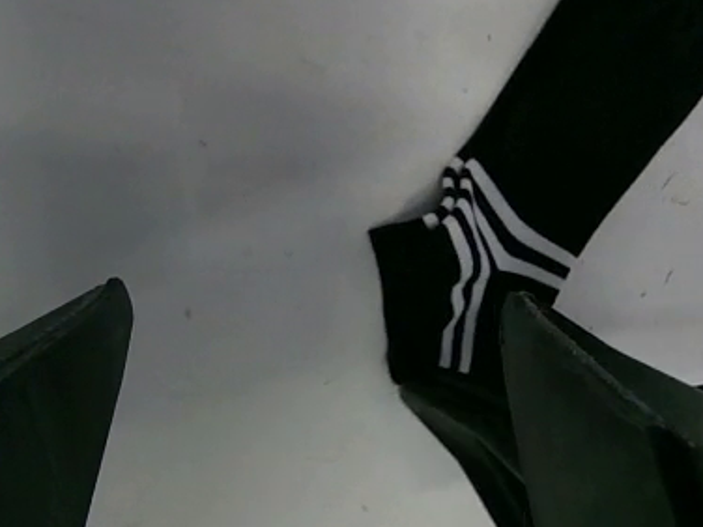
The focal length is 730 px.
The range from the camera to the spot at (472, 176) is 24 centimetres.
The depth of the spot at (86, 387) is 13 centimetres.
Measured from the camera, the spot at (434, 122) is 22 centimetres away.
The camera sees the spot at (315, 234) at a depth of 22 centimetres.
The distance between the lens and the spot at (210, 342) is 22 centimetres.
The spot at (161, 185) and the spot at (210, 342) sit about 5 centimetres from each other.
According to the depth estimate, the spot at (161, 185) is 19 centimetres from the camera.
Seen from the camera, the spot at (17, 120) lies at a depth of 16 centimetres.
